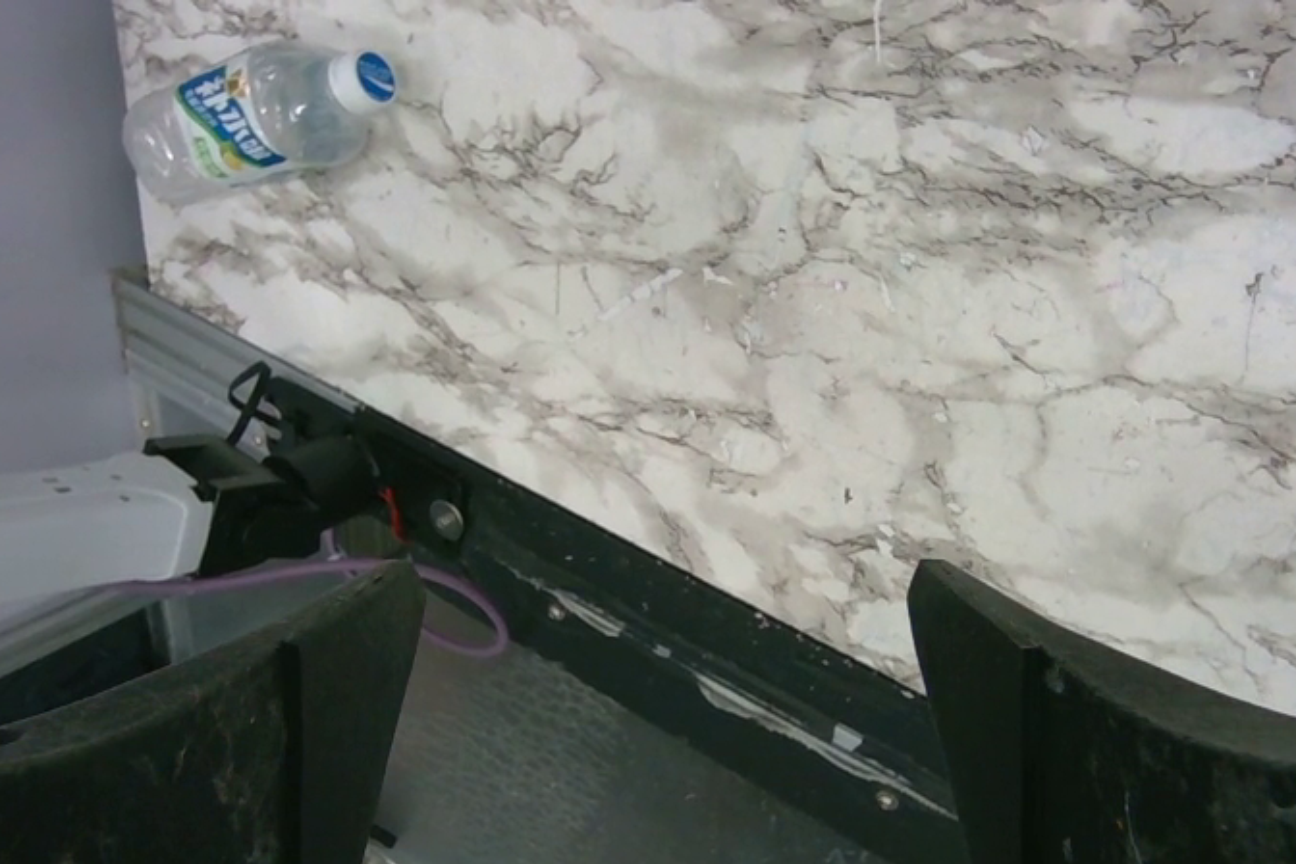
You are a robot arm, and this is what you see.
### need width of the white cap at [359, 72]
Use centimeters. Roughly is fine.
3 cm

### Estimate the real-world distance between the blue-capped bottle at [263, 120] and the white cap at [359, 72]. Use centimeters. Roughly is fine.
6 cm

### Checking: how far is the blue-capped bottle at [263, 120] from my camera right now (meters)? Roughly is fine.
0.44 m

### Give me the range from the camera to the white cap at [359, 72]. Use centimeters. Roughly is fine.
43 cm

